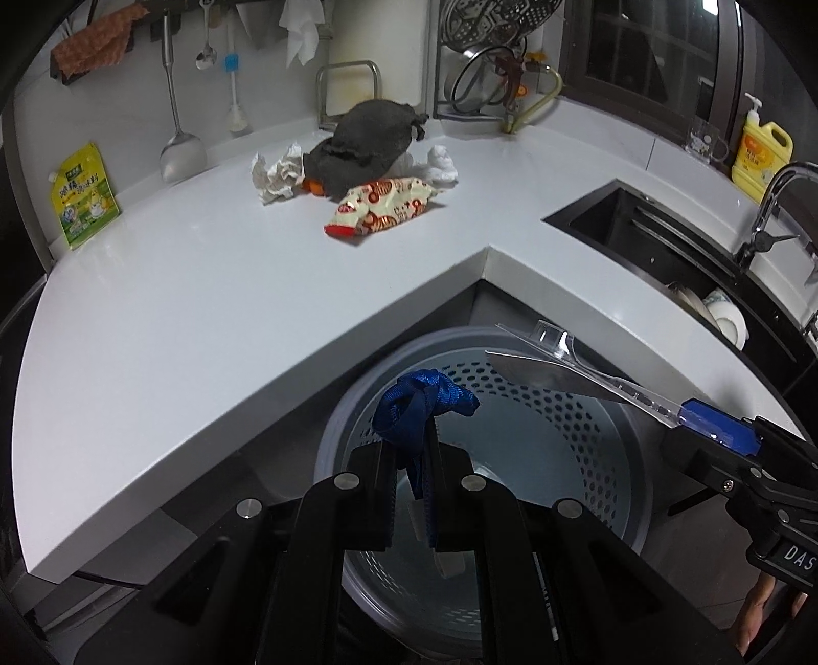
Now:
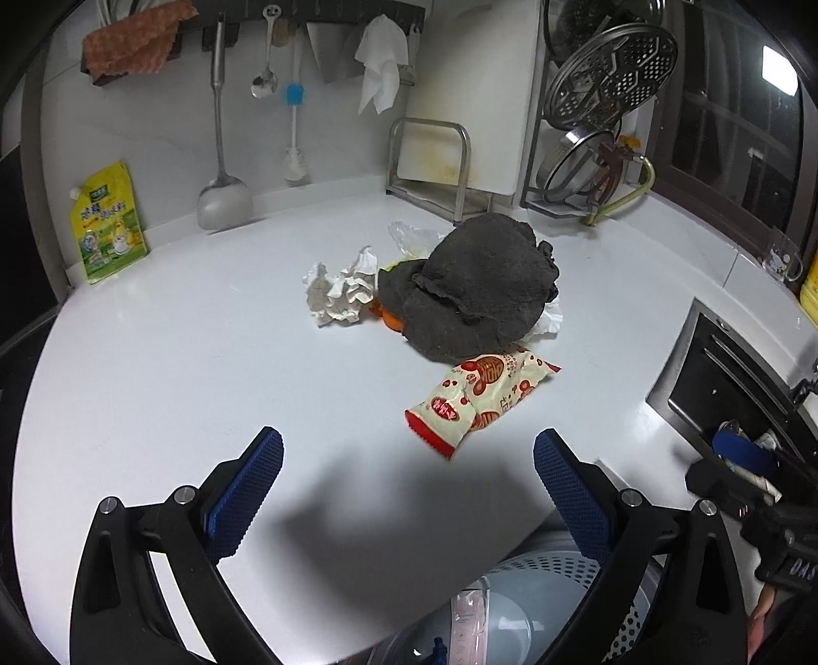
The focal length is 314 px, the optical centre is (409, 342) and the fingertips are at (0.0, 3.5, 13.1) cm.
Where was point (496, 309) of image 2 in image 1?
[381, 150]
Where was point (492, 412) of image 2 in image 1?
[388, 216]
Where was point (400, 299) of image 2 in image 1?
[316, 164]
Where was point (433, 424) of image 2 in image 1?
[340, 220]
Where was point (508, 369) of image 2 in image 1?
[396, 186]
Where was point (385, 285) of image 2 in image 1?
[307, 162]
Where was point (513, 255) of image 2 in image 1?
[386, 114]
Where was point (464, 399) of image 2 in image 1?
[359, 200]
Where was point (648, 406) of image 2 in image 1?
[545, 223]
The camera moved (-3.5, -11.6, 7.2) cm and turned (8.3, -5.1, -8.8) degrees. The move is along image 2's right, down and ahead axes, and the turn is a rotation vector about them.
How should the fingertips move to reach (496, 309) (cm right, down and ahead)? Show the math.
In image 1: (381, 150)
Lens distortion: too large to triangulate
Depth by eye ~ 19.0 cm
Right of the camera ~ 5.5 cm
Down from the camera ~ -2.0 cm
From the fingertips = (right, down, depth) - fingertips = (5.5, -2.0, 19.0) - (0.0, 3.5, 13.1) = (5.5, -5.5, 5.9) cm
Is that point where the fingertips would close? no
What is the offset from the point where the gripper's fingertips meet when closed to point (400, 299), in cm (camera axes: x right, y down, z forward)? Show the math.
In image 1: (316, 164)
Lens distortion: too large to triangulate
Depth by eye ~ 22.5 cm
Right of the camera = (x - centre x) * depth / focal length = (400 - 409) * 22.5 / 314 = -0.6 cm
Down from the camera = (y - centre y) * depth / focal length = (299 - 342) * 22.5 / 314 = -3.1 cm
From the fingertips = (right, down, depth) - fingertips = (-0.6, -3.1, 22.5) - (0.0, 3.5, 13.1) = (-0.6, -6.6, 9.4) cm
Is that point where the fingertips would close? no
